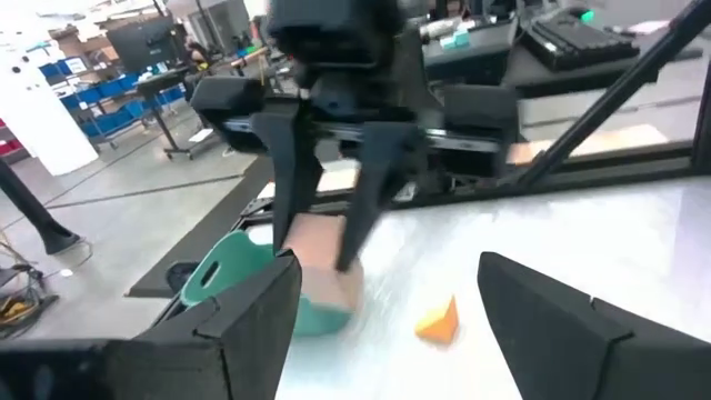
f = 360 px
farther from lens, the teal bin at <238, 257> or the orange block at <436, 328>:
teal bin
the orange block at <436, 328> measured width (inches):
1.8
